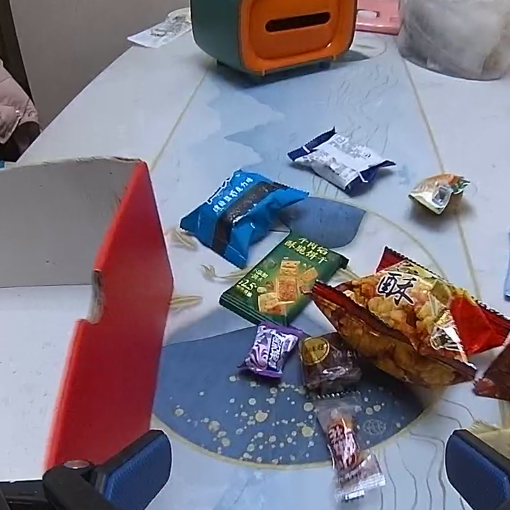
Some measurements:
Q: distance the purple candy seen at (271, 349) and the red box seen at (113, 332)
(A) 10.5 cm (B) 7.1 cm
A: (A) 10.5 cm
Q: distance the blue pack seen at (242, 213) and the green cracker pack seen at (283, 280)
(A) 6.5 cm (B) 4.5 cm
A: (A) 6.5 cm
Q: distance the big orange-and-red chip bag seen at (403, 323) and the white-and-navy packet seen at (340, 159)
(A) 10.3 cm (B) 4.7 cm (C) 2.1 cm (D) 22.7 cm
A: (D) 22.7 cm
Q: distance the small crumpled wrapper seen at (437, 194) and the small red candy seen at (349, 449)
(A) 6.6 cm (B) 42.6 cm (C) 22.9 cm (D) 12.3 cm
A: (C) 22.9 cm
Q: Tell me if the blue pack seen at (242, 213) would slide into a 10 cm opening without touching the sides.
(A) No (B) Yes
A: (B) Yes
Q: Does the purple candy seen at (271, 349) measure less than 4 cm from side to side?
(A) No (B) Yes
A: (B) Yes
